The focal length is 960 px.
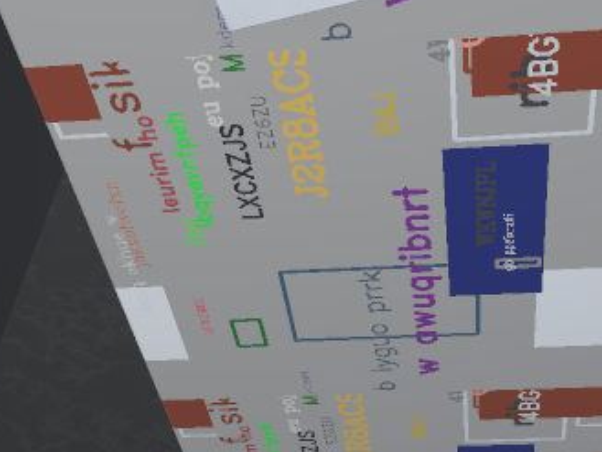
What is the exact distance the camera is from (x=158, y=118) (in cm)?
44.7

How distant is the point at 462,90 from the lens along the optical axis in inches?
16.61

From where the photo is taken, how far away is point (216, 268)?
51.7cm

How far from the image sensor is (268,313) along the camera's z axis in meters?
0.541

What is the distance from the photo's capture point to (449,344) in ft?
1.801

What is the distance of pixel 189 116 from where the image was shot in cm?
44.4

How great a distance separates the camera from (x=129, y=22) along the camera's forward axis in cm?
41.1

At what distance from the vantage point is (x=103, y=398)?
7.300 feet
